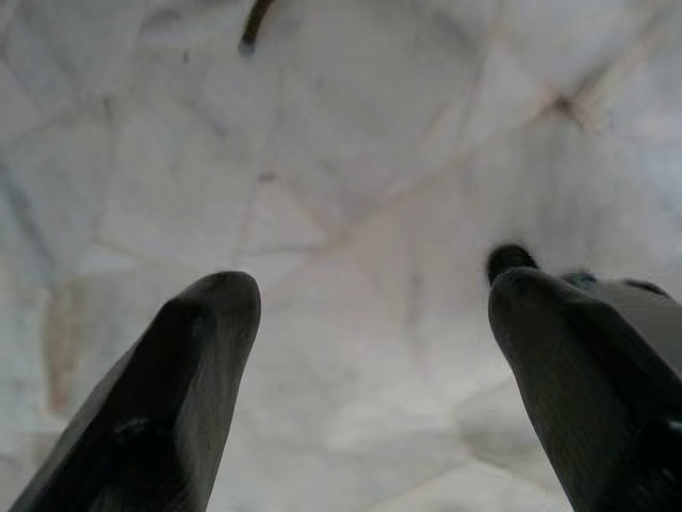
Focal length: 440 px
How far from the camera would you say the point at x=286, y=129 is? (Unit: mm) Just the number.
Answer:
714
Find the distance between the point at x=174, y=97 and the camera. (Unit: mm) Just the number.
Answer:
812
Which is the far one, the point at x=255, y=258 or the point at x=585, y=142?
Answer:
point at x=255, y=258
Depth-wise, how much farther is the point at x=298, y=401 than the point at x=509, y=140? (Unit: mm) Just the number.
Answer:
95
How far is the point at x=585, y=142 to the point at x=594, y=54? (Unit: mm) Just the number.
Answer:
121
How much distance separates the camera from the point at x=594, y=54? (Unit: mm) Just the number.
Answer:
593
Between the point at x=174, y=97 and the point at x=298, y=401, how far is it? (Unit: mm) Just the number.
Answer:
598
